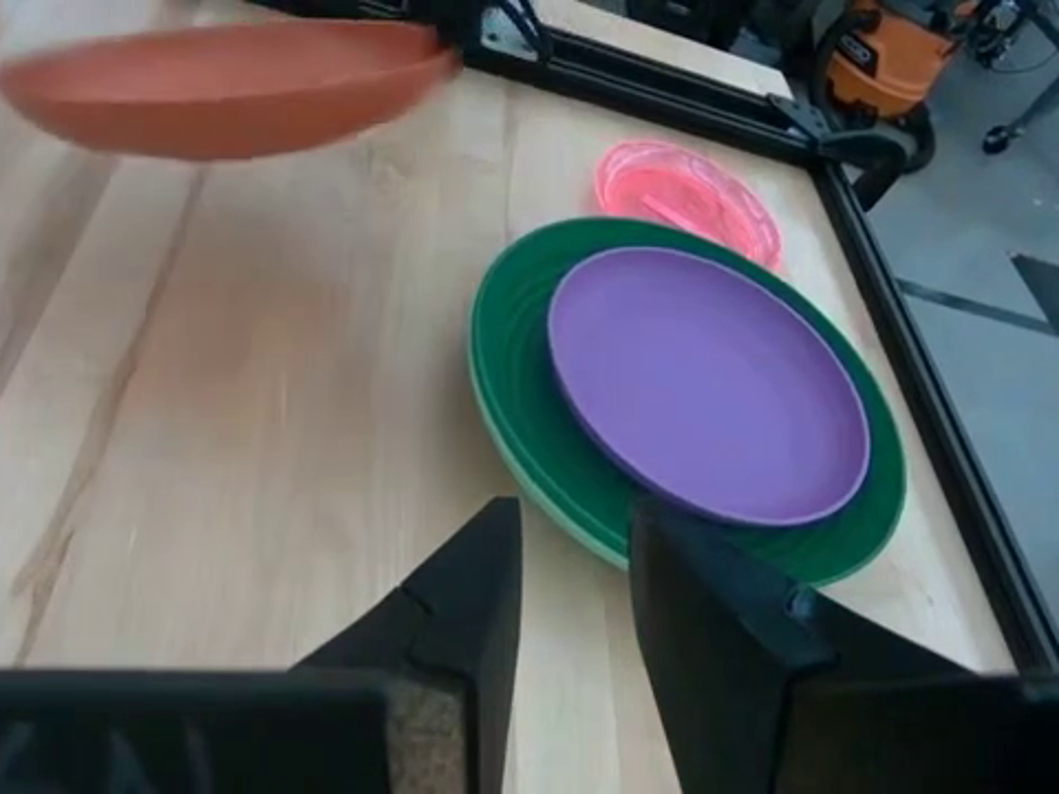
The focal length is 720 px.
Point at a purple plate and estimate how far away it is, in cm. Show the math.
Position in the image: (707, 384)
Endpoints: (564, 281), (850, 496)
Size in pixels = sqrt((850 - 564)^2 + (496 - 281)^2) = 358 px
True size: about 18.8 cm
Depth = focal length * true size / size in pixels = 720 * 18.8 / 358 = 37.8 cm
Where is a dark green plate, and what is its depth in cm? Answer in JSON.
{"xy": [574, 484], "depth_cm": 32.3}
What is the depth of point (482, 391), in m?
0.338
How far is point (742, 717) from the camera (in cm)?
6.7
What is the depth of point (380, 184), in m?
0.465
